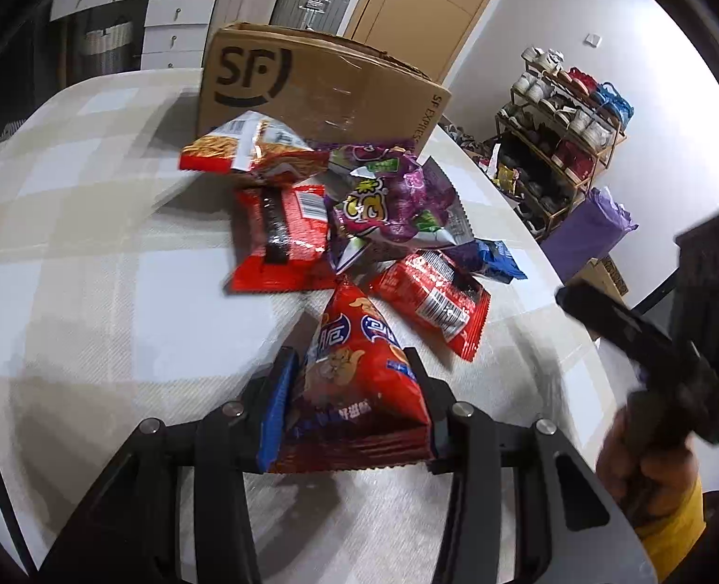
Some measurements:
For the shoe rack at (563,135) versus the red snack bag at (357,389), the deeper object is the shoe rack.
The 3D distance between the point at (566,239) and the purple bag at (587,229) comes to 0.17 m.
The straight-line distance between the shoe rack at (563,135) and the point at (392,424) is 2.29 m.
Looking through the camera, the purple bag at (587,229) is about 1.29 m away.
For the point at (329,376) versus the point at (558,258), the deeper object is the point at (558,258).
